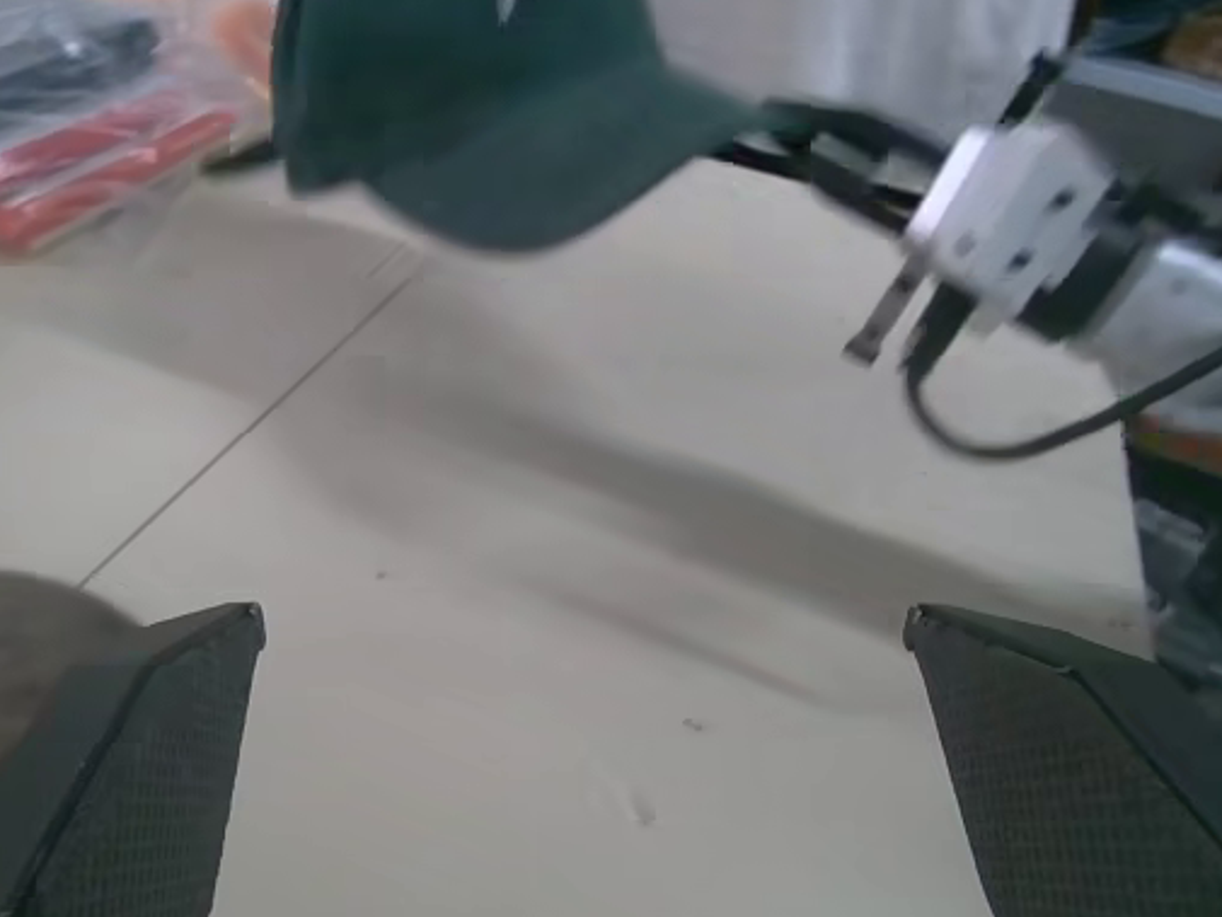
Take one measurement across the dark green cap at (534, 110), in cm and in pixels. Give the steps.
Real size ≈ 18.5 cm
Edge pixels: (277, 110), (761, 110)
Size in pixels = 761 − 277 = 484 px
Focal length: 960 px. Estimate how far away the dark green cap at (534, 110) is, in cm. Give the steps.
Depth = focal length × real size / size in pixels = 960 × 18.5 / 484 = 36.7 cm
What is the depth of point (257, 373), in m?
0.443
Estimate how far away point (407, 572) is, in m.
0.360
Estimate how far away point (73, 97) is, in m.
0.499
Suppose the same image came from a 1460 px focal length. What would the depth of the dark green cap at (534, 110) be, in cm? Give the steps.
Depth = focal length × real size / size in pixels = 1460 × 18.5 / 484 = 55.8 cm
